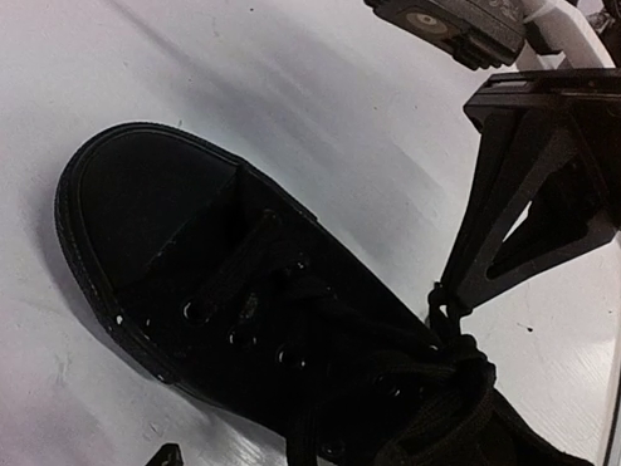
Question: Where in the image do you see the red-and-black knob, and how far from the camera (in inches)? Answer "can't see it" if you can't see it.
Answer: can't see it

Question: Estimate how far from the lens the spot at (264, 117) is.
Answer: 9.1 inches

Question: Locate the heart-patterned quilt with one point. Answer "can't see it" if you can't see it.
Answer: can't see it

